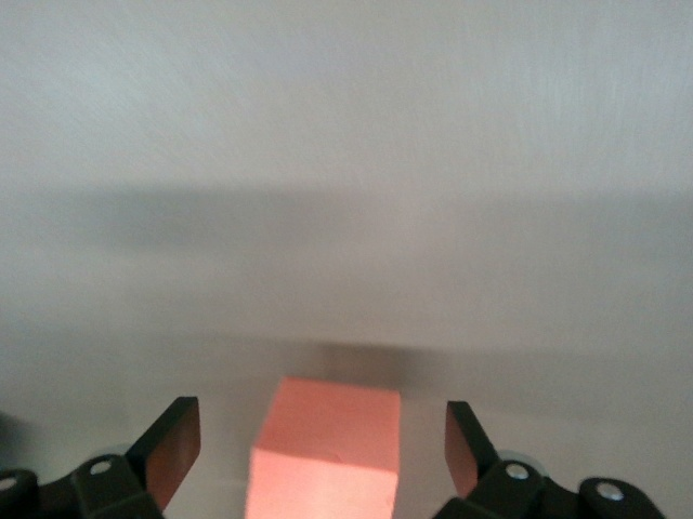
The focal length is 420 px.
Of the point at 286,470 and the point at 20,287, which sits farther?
the point at 20,287

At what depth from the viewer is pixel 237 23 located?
0.179 metres

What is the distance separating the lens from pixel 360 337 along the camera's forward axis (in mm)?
213

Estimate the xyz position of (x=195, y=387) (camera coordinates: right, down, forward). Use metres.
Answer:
(-0.086, 0.069, 0.233)

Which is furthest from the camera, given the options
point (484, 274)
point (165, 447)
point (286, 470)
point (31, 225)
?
point (31, 225)

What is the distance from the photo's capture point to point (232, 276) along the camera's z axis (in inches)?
8.35

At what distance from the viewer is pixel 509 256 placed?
0.634 ft

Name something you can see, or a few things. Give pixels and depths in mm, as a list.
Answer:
- orange block (325, 453): 174 mm

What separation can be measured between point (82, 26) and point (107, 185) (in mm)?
71

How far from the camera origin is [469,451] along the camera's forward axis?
120mm

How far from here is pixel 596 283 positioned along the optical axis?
19.2 cm

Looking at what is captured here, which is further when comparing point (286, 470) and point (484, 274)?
point (484, 274)

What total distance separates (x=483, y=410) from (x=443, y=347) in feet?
0.135

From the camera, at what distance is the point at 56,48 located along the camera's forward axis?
7.52 inches

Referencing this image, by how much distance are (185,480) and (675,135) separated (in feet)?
1.013

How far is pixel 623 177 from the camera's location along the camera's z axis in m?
0.179

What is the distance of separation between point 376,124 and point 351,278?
7.2cm

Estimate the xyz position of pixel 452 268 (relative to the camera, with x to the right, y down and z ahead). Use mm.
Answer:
(48, 2, 198)
